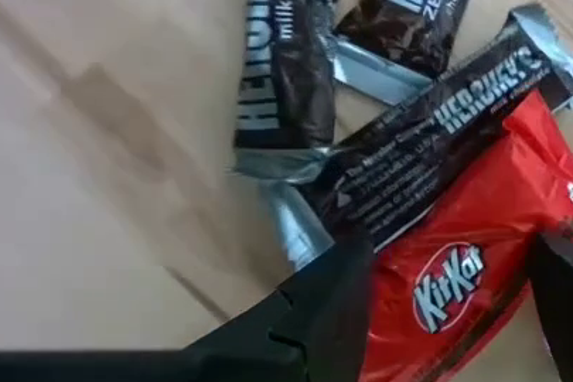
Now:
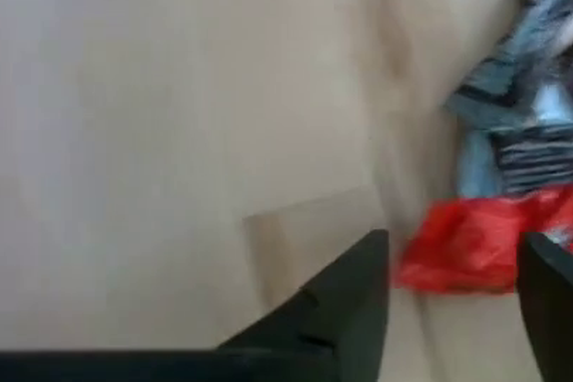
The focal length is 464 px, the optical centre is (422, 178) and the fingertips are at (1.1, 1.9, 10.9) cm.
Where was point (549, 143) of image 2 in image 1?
[394, 139]
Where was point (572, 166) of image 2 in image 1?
[436, 155]
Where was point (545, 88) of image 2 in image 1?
[342, 64]
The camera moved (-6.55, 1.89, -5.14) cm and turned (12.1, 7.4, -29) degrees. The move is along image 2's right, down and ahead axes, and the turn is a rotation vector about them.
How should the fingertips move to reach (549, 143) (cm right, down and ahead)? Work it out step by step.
Same point in image 1: (394, 139)
Lens distortion: small
Without the rotation = (394, 139) rotated by (-12.1, -7.4, 29) degrees = (334, 209)
Parallax in x = 334 - 549 = -215 px
Pixels from centre = 334 - 422 = -88 px
Depth = (focal length · move right - pixels from centre · move ahead) / parallax = (464 · (-6.55) - (-88) · (-5.14)) / (-215) = (-3039.2 - 452.32) / (-215) = -3491.52 / (-215) = 16.2 cm
Right of the camera = (x - centre x) · depth / focal length = (549 - 422) · 16.2 / 464 = 4.4 cm
Down from the camera = (y - centre y) · depth / focal length = (143 - 178) · 16.2 / 464 = -1.2 cm
From the fingertips = (right, down, depth) - fingertips = (4.4, -1.2, 16.2) - (1.1, 1.9, 10.9) = (3.3, -3.1, 5.3) cm
If I closed now, would that point be between the fingertips? no
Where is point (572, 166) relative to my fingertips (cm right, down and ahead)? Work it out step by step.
Same point in image 1: (436, 155)
Lens distortion: small
Without the rotation = (436, 155) rotated by (-12.1, -7.4, 29) degrees = (363, 244)
Parallax in x = 363 - 572 = -209 px
Pixels from centre = 363 - 422 = -59 px
Depth = (focal length · move right - pixels from centre · move ahead) / parallax = (464 · (-6.55) - (-59) · (-5.14)) / (-209) = (-3039.2 - 303.26) / (-209) = -3342.46 / (-209) = 16.0 cm
Right of the camera = (x - centre x) · depth / focal length = (572 - 422) · 16.0 / 464 = 5.2 cm
Down from the camera = (y - centre y) · depth / focal length = (166 - 178) · 16.0 / 464 = -0.4 cm
From the fingertips = (right, down, depth) - fingertips = (5.2, -0.4, 16.0) - (1.1, 1.9, 10.9) = (4.1, -2.3, 5.1) cm
If I closed now, would that point be between the fingertips? no
